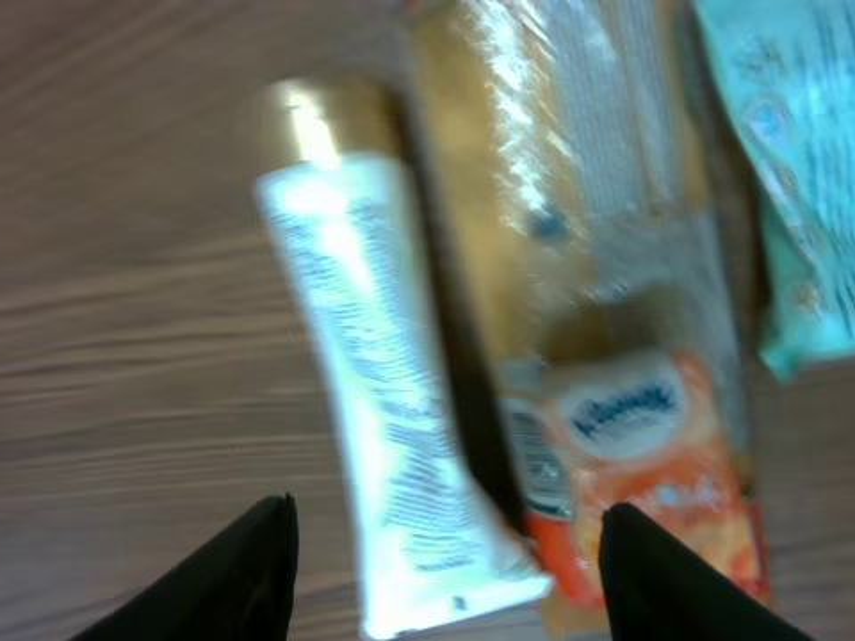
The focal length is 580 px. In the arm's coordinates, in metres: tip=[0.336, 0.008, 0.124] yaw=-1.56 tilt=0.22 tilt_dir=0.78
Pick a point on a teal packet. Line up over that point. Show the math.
Teal packet: at (854, 79)
Going straight down, the gripper lands at: (500, 337)
Error right in the picture ≈ 0.096 m
Error up in the picture ≈ 0.081 m
Picture right, in the arm's axes = (cos(yaw), sin(yaw)) = (cos(-1.56), sin(-1.56)) = (0.011, -1.000)
Picture up, in the arm's axes = (-sin(yaw), cos(yaw)) = (1.000, 0.011)
Move = error right × picture right + error up × picture up = 0.096 × (0.011, -1.000) + 0.081 × (1.000, 0.011) = (0.082, -0.095) m
Target = tip + move = (0.336, 0.008) + (0.082, -0.095) = (0.418, -0.087) m
Length of the move = √(0.082² + (-0.095)²) = 0.125 m
Lined up to begin with (within 0.02 m)? 0.125 ≥ 0.02, so no
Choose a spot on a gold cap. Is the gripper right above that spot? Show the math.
Gold cap: at (326, 114)
Going straight down, the gripper lands at: (500, 337)
Error right in the picture ≈ -0.052 m
Error up in the picture ≈ 0.072 m
Picture right, in the arm's axes = (cos(yaw), sin(yaw)) = (cos(-1.56), sin(-1.56)) = (0.011, -1.000)
Picture up, in the arm's axes = (-sin(yaw), cos(yaw)) = (1.000, 0.011)
Move = error right × picture right + error up × picture up = -0.052 × (0.011, -1.000) + 0.072 × (1.000, 0.011) = (0.071, 0.053) m
Target = tip + move = (0.336, 0.008) + (0.071, 0.053) = (0.407, 0.061) m
Length of the move = √(0.071² + 0.053²) = 0.089 m
Lined up (within 0.02 m)? 0.089 ≥ 0.02, so no
